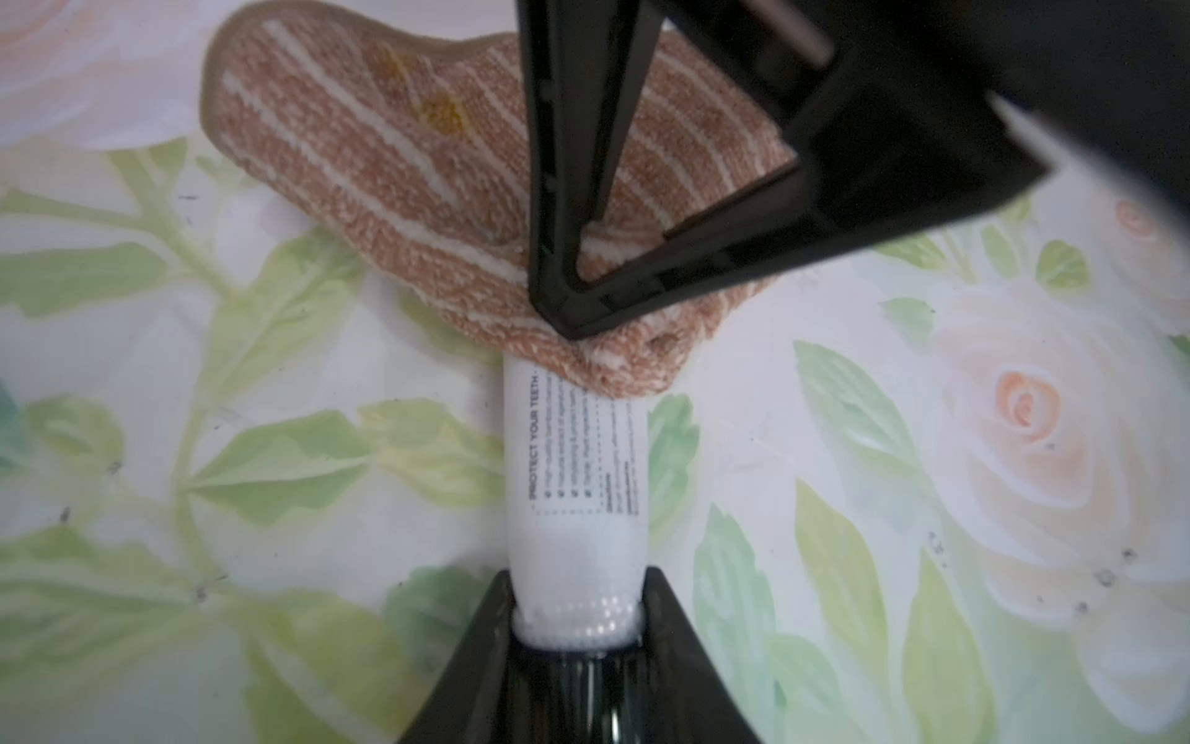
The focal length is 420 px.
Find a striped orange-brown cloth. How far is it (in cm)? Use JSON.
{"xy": [374, 119], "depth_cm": 9.5}
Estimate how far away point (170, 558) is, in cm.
8.7
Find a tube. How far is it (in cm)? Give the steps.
Pixel: (576, 438)
Edge pixels: (506, 503), (647, 503)
Apparent size = 647 − 506 = 141 px
Real size ≈ 3.2 cm
Depth = focal length × real size ÷ apparent size = 420 × 3.2 ÷ 141 = 9.5 cm
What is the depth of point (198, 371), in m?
0.101
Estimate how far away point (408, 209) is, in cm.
9.6
